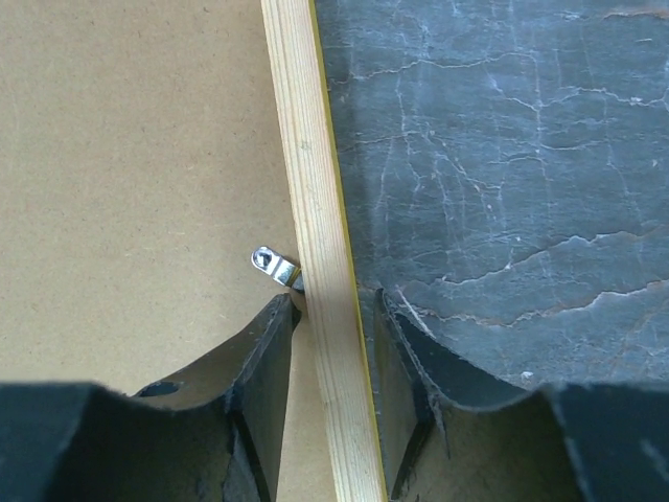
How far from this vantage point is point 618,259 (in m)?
0.15

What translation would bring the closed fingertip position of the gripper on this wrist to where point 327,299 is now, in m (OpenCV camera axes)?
(-0.002, -0.001, 0.003)

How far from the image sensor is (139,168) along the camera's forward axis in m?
0.16

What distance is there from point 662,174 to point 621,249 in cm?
2.8

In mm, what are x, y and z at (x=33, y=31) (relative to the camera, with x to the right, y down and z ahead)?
(-107, -78, 160)

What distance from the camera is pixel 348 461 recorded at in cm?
15.8

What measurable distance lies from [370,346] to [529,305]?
0.189ft

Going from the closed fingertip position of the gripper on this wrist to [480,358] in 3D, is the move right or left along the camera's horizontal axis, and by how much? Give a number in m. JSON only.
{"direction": "right", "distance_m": 0.052}

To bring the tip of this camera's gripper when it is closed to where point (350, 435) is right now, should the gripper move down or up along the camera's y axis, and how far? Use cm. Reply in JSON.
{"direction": "down", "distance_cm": 4.7}

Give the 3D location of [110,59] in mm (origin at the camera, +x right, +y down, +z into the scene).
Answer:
(-80, -68, 160)

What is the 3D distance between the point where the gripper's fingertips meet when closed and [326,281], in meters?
0.008

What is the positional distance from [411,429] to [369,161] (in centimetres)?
10.4

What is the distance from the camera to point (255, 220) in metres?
0.16

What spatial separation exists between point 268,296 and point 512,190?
0.306 feet

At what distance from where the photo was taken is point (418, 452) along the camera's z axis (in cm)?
7.0

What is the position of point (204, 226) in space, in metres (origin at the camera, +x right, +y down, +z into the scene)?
(-0.046, -0.009, 0.162)

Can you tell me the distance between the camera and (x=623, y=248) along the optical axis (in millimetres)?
153

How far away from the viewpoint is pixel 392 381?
100 mm

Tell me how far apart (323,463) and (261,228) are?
8.9 cm

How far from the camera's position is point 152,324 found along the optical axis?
0.542ft

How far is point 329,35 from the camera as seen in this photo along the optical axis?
0.16 metres

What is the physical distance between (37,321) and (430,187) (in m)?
0.15
